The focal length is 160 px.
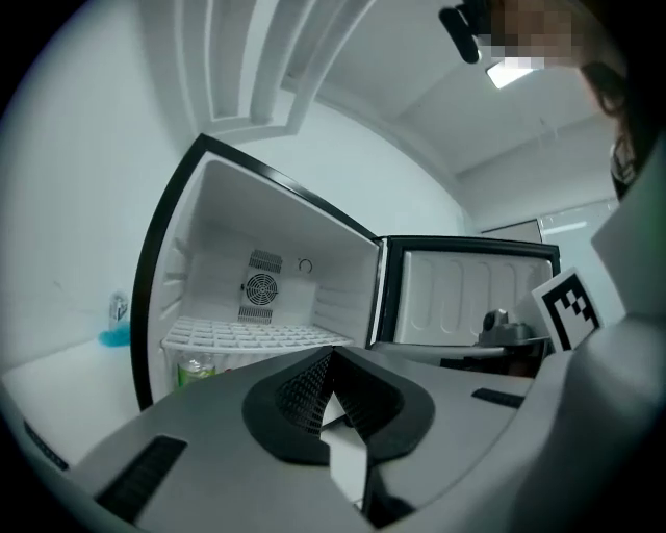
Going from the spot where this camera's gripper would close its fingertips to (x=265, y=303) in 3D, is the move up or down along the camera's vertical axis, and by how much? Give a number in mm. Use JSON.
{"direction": "down", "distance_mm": 43}

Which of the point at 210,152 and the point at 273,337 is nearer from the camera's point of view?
the point at 210,152

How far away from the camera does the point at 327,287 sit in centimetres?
48.6

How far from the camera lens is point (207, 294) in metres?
0.308

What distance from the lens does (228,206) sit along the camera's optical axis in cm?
25.4

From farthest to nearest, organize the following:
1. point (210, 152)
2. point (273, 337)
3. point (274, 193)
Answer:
point (273, 337) > point (274, 193) > point (210, 152)

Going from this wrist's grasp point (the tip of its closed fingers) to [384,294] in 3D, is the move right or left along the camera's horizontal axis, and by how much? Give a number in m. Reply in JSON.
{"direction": "right", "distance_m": 0.108}

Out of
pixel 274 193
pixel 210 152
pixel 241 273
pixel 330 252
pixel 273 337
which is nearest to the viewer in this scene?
pixel 210 152

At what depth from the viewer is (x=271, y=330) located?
34.6 cm

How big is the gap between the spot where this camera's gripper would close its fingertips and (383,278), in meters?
0.269

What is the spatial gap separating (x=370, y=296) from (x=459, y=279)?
0.198m

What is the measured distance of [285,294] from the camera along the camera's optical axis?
0.444m

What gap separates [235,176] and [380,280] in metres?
0.341

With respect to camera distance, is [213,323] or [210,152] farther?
[213,323]

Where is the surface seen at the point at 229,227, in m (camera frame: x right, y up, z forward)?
(-0.252, 0.100, 0.339)

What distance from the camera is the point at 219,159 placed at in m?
0.150

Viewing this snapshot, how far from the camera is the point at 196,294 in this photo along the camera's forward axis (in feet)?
0.953

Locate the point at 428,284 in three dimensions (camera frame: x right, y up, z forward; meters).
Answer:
(0.203, -0.035, 0.303)

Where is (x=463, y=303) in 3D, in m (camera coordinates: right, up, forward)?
(0.261, -0.071, 0.257)

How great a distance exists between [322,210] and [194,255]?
0.298m

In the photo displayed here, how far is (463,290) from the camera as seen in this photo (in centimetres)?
26.0

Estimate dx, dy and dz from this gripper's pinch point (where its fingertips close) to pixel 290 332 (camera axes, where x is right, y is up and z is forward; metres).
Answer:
(-0.110, -0.104, 0.252)

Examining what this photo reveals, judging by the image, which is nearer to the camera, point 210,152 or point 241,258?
point 210,152

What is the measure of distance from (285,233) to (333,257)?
0.173m

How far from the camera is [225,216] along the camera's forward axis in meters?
0.292

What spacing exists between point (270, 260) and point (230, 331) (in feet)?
0.684

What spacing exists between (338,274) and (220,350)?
34.9 centimetres
